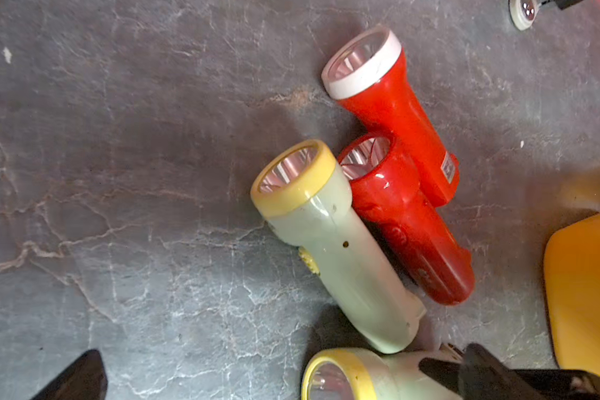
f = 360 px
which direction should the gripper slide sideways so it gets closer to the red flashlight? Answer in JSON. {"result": "right"}
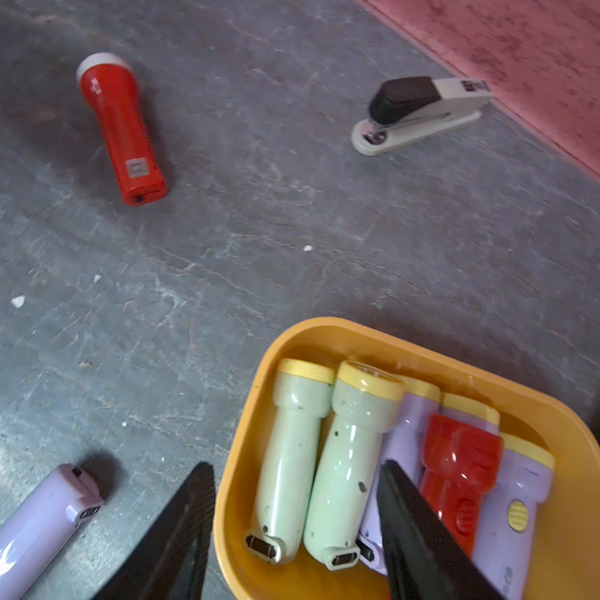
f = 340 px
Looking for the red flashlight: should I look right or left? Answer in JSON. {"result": "left"}
